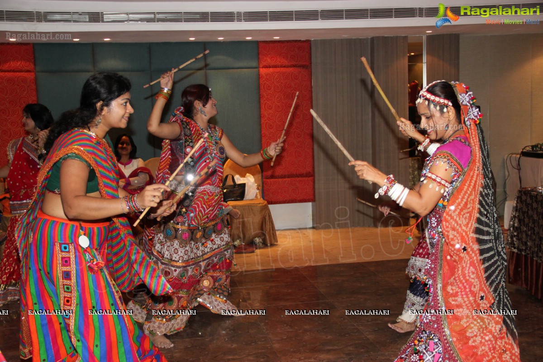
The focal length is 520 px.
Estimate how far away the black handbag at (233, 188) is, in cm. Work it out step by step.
Endpoints: (230, 174), (230, 201)
Real span ≈ 29.6 cm
Span in pixels = 201 - 174 = 27 px
Depth = focal length × real span / span in pixels = 520 × 29.6 / 27 = 570.1 cm
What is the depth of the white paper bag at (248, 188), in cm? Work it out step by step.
Endpoints: (238, 174), (248, 199)
Real span ≈ 30.5 cm
Span in pixels = √((248 - 238)² + (199 - 174)²) = 27 px
Depth = focal length × real span / span in pixels = 520 × 30.5 / 27 = 587.4 cm
